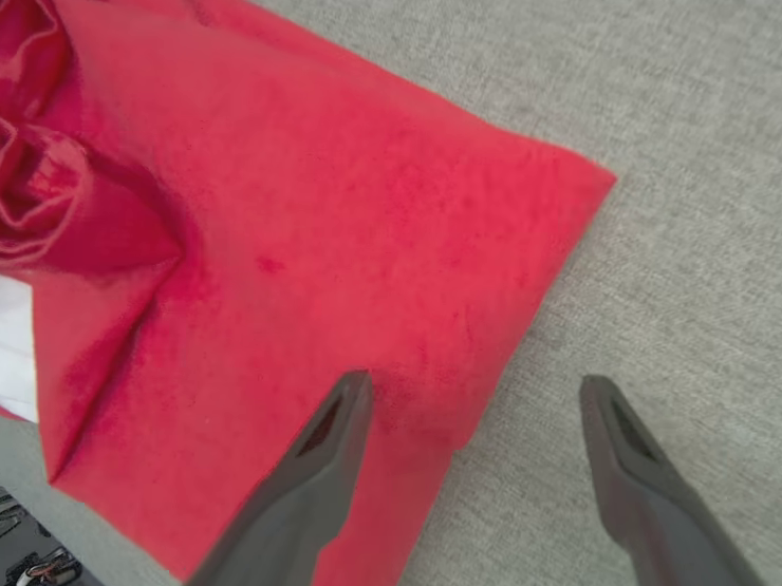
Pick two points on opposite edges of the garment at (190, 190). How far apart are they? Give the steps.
Real size ≈ 15.4 cm
Endpoints: (47, 470), (279, 18)
Apparent size = sqrt((279 - 47)^2 + (470 - 18)^2) = 508 px
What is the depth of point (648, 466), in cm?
8.2
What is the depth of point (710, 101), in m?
0.125
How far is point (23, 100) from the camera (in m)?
0.142
